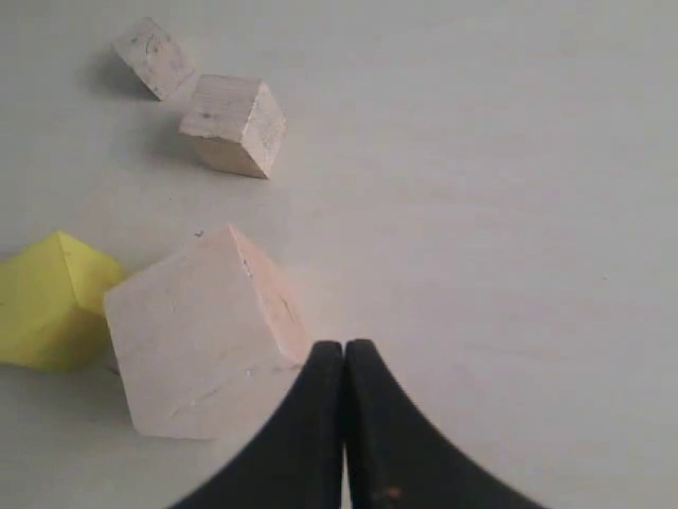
### Quick check: how far is point x=641, y=238 from point x=224, y=32? (Unit: inches) Just the number.
14.1

### dist point x=583, y=493 to point x=407, y=309? (Unit: inches) Just the number.
5.1

### How much distance separates the camera from point x=224, y=32? (Unit: inches) Just the number.
17.9

### Seen from the camera, which is farther off, point x=125, y=183 or point x=82, y=349?
point x=125, y=183

### Which is the far one, point x=407, y=309 or point x=583, y=493?
point x=407, y=309

### Give me the range from the camera to point x=173, y=450. (Unit: inches) Just the number.
12.8

